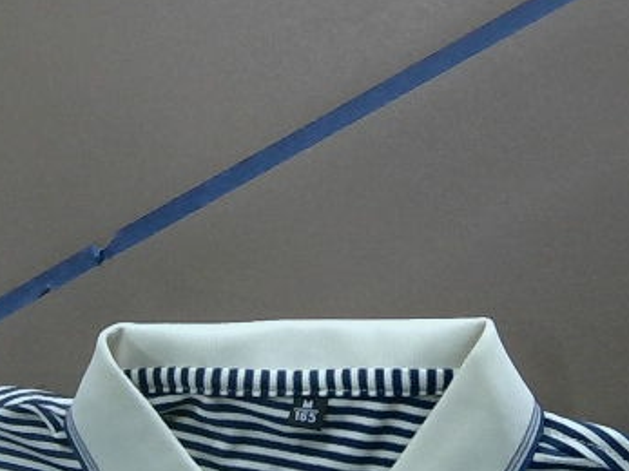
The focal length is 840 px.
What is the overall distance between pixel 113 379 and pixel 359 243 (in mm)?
115

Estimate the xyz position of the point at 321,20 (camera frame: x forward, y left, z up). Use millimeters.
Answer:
(380, -3, 96)

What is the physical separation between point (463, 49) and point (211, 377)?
0.175 meters

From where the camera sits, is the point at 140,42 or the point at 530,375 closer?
the point at 530,375

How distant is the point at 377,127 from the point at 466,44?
5.2 centimetres

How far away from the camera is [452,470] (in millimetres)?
309

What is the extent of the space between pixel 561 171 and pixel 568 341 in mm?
70

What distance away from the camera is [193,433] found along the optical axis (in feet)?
1.094

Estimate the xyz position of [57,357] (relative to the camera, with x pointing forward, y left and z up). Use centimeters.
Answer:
(36.3, 11.2, -5.3)

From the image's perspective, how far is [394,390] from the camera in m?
0.319

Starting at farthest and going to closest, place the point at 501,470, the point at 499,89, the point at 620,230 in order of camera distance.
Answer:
the point at 499,89 > the point at 620,230 > the point at 501,470

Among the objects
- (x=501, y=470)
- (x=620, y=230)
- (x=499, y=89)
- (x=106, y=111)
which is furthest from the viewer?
(x=106, y=111)

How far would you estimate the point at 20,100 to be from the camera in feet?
1.319

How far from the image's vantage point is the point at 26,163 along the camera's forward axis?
0.392 metres

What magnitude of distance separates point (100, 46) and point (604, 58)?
22.7 centimetres

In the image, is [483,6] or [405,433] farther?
[483,6]

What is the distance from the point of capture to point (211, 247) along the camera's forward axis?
363 mm

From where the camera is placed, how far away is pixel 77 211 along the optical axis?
0.380m

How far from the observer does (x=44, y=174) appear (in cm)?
38.9

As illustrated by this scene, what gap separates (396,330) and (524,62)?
0.418 ft

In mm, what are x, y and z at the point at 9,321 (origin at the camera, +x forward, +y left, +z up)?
(373, 135, -38)

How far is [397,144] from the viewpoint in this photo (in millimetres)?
358
